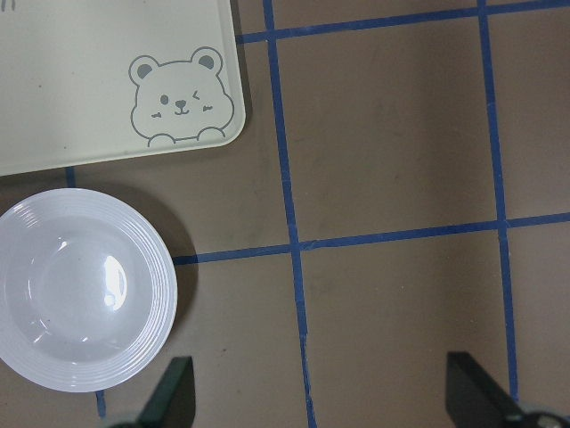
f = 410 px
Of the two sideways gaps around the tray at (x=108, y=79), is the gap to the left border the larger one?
no
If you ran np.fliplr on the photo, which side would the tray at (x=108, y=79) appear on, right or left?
right
